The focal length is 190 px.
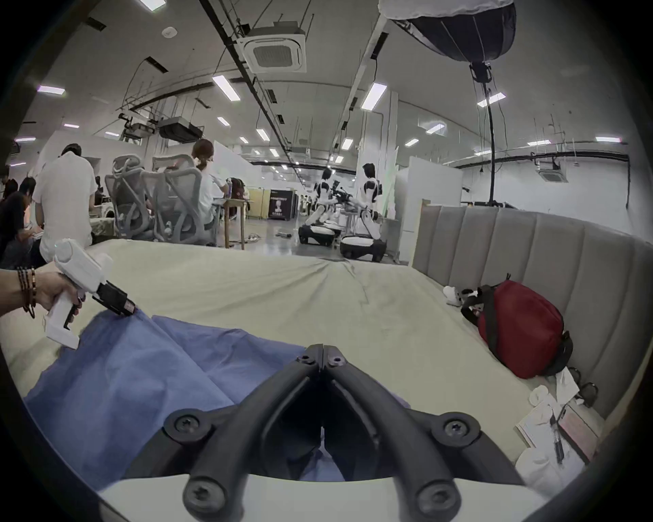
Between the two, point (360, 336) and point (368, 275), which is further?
point (368, 275)

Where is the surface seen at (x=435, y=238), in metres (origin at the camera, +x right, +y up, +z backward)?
(0.495, 0.106, -0.789)

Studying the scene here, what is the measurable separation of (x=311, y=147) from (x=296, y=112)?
1.626 meters

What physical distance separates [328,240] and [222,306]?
3.343m

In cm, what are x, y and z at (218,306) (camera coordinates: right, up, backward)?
(-25.1, -10.5, -39.9)

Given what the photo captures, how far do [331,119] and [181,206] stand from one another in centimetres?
719.7

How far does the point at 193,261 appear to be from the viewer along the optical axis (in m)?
0.649

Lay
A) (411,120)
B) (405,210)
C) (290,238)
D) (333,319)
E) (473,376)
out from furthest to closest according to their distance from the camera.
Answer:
1. (411,120)
2. (290,238)
3. (405,210)
4. (333,319)
5. (473,376)

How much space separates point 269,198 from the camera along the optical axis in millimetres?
7106

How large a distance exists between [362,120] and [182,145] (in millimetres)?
6615

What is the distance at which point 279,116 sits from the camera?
20.358ft

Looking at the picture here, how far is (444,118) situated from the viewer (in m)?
4.975

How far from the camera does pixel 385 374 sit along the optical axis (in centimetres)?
27.1

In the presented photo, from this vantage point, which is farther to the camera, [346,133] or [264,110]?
[346,133]

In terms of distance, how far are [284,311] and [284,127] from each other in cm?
856.9

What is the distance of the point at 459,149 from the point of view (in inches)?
223.16

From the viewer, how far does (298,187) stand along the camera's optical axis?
23.990 feet

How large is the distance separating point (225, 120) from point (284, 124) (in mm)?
2417

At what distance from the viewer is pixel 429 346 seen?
1.131 ft

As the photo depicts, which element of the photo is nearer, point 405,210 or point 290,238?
point 405,210

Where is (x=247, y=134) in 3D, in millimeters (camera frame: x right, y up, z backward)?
(-3109, 4968, -6117)

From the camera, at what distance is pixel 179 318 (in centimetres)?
31.4

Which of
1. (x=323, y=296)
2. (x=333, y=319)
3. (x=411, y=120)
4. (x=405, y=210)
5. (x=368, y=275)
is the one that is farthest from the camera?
(x=411, y=120)
